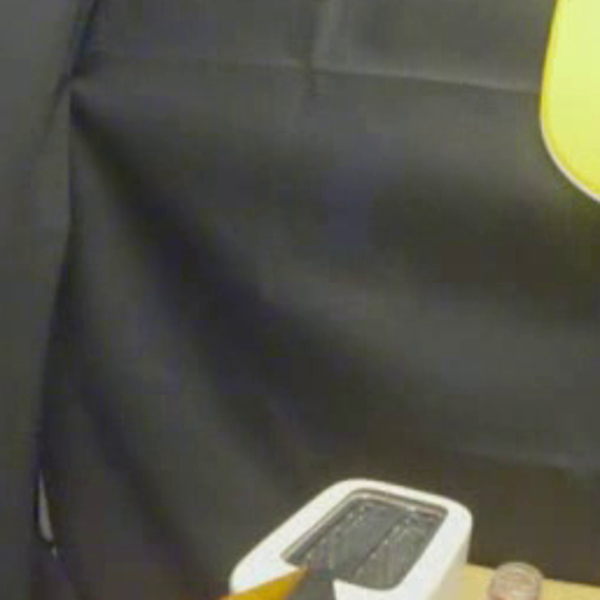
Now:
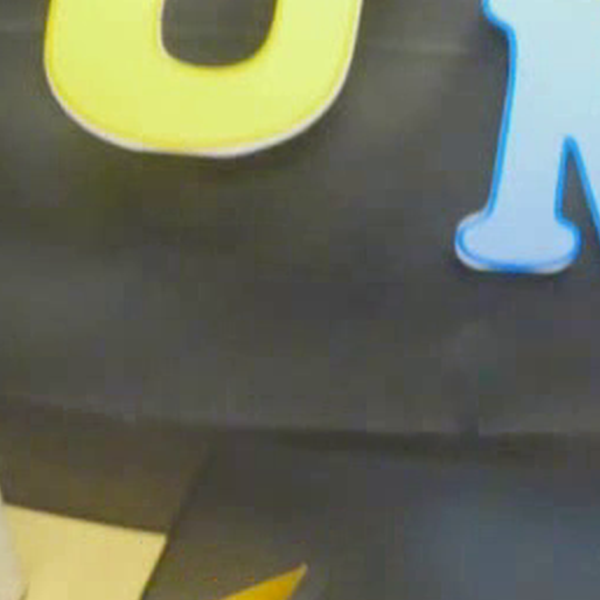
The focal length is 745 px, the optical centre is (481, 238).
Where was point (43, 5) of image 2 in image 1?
[535, 68]
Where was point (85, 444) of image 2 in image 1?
[532, 496]
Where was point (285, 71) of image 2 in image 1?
out of view
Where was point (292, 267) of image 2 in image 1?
out of view
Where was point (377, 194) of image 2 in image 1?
out of view
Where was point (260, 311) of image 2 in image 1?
out of view
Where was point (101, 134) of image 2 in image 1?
out of view
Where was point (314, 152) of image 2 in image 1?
out of view
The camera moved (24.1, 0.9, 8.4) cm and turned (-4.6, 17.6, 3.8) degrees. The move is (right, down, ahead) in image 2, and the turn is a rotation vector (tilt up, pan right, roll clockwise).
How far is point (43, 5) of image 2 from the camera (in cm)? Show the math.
Same point in image 1: (535, 68)
Lens distortion: too large to triangulate
Depth ≈ 60.4 cm
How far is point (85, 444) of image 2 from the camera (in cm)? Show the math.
Same point in image 1: (532, 496)
Lens distortion: too large to triangulate
Depth ≈ 65.4 cm
